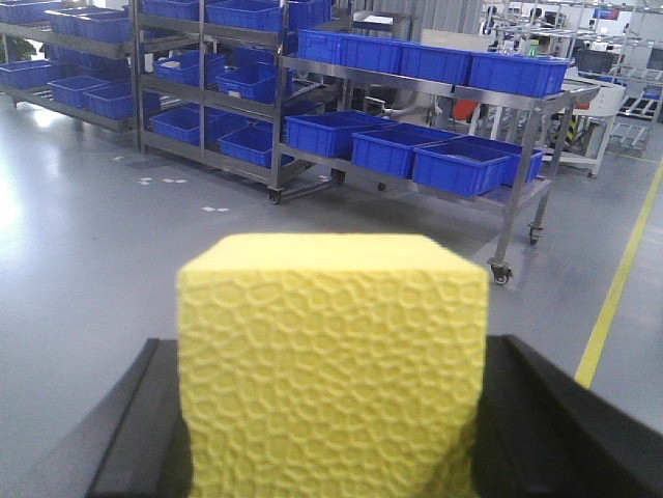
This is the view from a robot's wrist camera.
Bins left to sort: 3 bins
<question>I need to know which is nearer the camera, the steel rack at (524, 156) or the yellow foam block at (332, 343).</question>
<answer>The yellow foam block.</answer>
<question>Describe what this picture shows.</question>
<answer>A textured yellow block sits close to the camera between dark gripper parts, with a grey floor and metal racks of blue bins behind it.</answer>
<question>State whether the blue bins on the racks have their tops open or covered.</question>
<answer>Open tops</answer>
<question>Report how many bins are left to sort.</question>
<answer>There are 3 bins left to sort.</answer>
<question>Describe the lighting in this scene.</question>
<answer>Bright and fairly even</answer>
